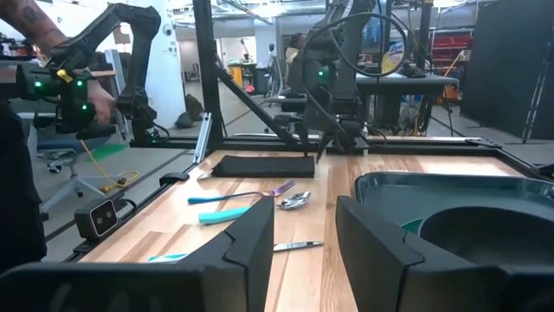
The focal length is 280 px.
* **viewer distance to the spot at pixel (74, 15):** 3.62 m
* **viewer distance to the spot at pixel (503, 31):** 3.76 m
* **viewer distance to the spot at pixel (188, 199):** 0.52 m
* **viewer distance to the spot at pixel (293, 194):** 0.54 m
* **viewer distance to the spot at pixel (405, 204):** 0.48 m
